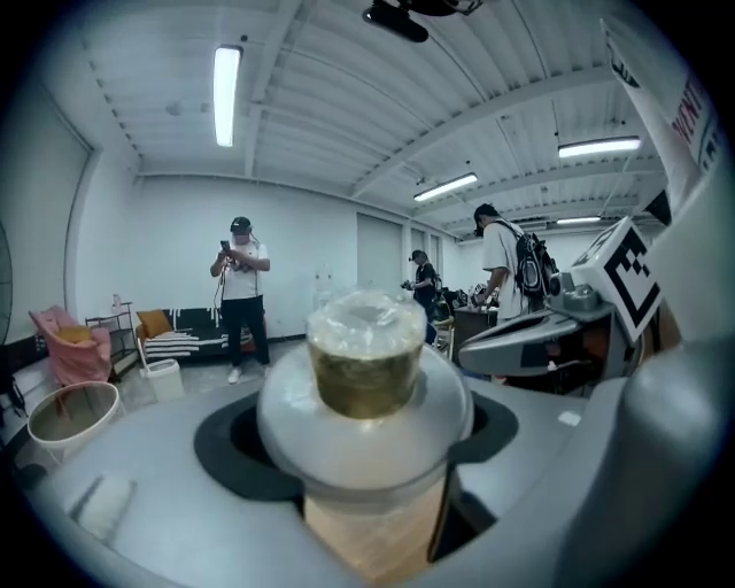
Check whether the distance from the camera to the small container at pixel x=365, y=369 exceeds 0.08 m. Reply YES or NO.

NO

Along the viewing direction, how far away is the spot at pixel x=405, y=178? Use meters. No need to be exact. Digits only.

2.77

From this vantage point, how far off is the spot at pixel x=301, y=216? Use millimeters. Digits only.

2809

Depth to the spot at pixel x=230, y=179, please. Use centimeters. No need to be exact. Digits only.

204

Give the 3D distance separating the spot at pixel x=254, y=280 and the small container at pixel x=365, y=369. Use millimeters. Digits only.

1763

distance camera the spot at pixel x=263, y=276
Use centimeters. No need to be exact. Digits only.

251

